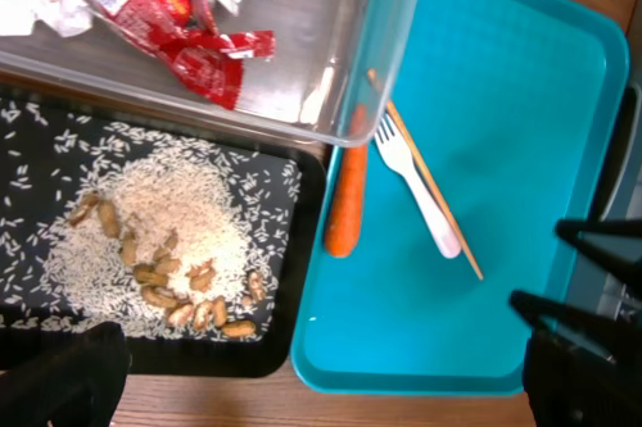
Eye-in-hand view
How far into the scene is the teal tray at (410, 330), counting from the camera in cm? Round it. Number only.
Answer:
42
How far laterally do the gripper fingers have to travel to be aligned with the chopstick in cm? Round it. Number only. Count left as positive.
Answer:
-6
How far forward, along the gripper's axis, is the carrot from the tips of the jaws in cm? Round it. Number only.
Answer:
24
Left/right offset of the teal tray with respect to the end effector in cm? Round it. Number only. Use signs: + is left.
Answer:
-8
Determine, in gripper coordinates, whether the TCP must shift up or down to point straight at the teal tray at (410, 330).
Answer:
down
